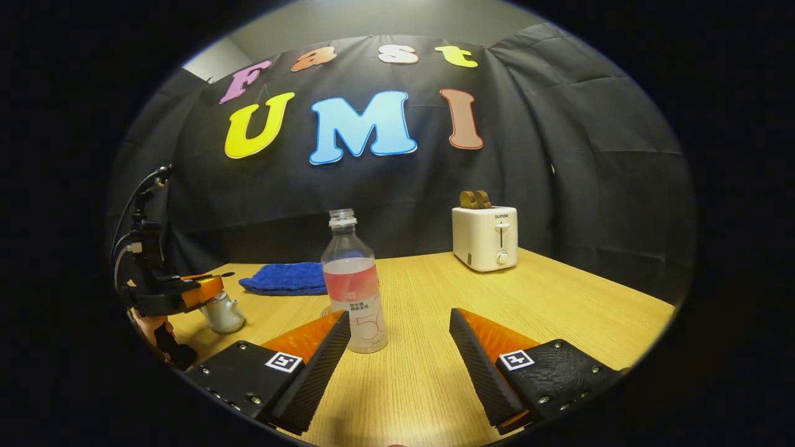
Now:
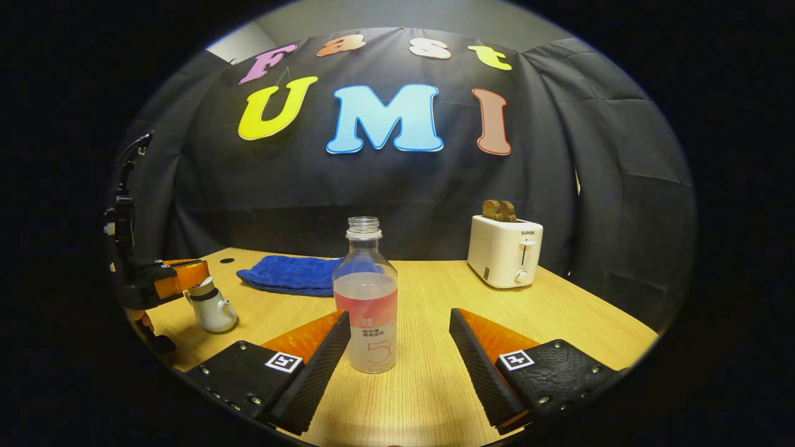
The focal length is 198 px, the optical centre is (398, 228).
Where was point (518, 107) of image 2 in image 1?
[487, 101]
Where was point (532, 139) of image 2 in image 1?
[503, 131]
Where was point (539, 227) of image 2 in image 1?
[512, 210]
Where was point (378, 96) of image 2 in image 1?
[352, 106]
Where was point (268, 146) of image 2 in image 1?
[255, 163]
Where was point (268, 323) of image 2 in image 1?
[271, 322]
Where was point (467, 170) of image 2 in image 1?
[443, 167]
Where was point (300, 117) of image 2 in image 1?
[282, 132]
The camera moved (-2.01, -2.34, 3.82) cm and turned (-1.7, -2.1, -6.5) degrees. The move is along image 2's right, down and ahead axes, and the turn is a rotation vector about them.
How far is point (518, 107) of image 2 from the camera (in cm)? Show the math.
Same point in image 1: (487, 101)
Lens distortion: too large to triangulate
Estimated depth ≈ 52.7 cm
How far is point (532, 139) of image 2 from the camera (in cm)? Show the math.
Same point in image 1: (503, 131)
Lens distortion: too large to triangulate
Estimated depth ≈ 54.1 cm
